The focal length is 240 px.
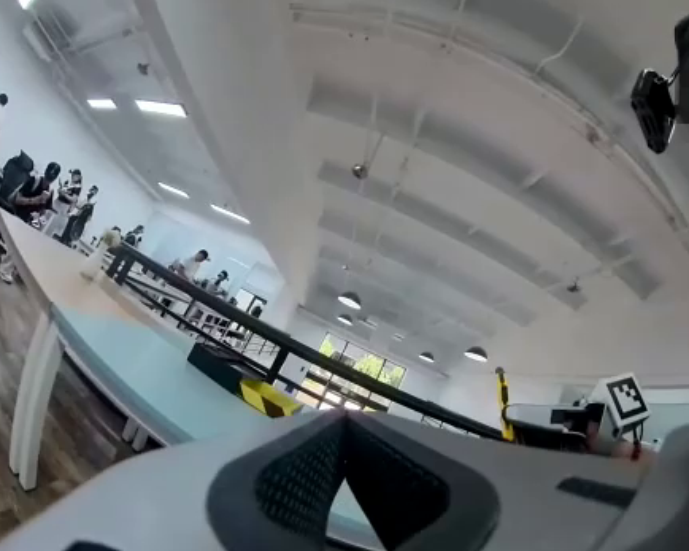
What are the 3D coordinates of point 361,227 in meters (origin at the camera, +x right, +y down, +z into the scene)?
(0.347, -1.002, 4.977)

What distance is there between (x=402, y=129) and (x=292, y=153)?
149.4 centimetres

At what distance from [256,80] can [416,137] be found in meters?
1.852

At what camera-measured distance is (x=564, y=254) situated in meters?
3.000

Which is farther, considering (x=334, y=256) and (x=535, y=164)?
(x=334, y=256)

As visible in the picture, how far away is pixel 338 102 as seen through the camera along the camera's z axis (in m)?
2.699

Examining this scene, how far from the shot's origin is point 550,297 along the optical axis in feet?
12.684

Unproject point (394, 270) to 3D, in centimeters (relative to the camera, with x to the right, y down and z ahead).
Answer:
(116.7, -12.0, 553.5)

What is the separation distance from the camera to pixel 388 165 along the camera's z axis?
133.25 inches

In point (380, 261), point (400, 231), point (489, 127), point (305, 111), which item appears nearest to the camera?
point (489, 127)

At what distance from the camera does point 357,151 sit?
3.355 m

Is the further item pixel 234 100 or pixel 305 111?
pixel 305 111

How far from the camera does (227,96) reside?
5.454ft

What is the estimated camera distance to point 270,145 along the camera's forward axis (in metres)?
2.610

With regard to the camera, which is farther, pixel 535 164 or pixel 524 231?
pixel 524 231

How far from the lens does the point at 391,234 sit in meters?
4.739

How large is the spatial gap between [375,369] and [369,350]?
62.2cm

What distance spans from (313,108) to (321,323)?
581.1 centimetres

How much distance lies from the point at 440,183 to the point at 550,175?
1450 mm

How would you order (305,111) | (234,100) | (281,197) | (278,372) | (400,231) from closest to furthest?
(278,372)
(234,100)
(305,111)
(281,197)
(400,231)

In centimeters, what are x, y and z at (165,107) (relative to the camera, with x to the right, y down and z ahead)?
(-241.3, -235.7, 248.0)

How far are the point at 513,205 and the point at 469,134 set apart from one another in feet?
3.939

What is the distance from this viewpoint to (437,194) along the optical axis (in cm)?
349.4
